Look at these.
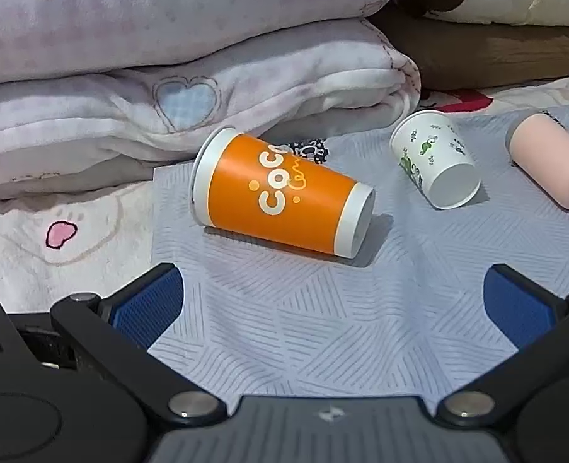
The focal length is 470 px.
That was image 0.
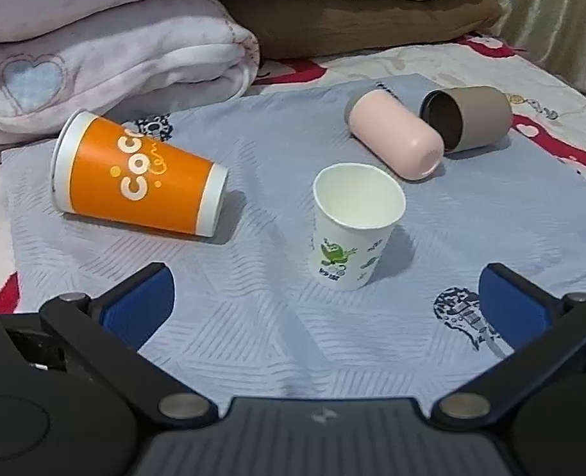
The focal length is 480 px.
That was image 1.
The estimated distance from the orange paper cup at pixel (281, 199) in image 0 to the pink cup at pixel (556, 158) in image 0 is 26.7 cm.
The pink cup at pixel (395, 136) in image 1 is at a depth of 48.2 cm.
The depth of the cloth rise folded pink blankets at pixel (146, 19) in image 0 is 40.1 cm.
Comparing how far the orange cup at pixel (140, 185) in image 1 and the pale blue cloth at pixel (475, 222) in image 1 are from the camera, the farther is the pale blue cloth.
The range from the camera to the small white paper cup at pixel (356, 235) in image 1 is 32.2 cm.
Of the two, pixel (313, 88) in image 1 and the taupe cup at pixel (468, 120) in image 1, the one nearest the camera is the taupe cup at pixel (468, 120) in image 1.
